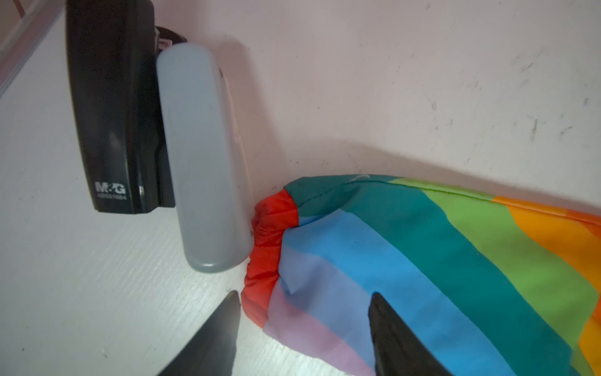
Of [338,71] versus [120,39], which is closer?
[120,39]

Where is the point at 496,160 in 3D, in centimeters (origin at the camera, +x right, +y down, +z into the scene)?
(15.1, -1.8, 16.2)

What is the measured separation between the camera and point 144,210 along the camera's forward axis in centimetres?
10.7

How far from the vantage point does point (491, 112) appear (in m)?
0.162

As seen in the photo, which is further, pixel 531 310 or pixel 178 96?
pixel 531 310

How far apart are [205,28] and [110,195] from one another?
0.366ft

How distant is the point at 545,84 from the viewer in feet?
0.549

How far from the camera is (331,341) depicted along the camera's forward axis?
0.405 ft

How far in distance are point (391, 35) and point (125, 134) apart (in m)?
0.176

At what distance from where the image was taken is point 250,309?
0.124 meters

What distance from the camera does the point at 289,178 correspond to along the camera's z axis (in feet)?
0.473

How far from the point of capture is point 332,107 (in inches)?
5.83

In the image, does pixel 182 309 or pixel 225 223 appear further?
pixel 182 309

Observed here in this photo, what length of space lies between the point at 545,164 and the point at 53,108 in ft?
1.151

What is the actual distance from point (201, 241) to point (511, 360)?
0.201 metres

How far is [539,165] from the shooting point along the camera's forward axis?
166 millimetres

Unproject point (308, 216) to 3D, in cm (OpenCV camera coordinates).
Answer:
(0.5, 1.8, 13.1)
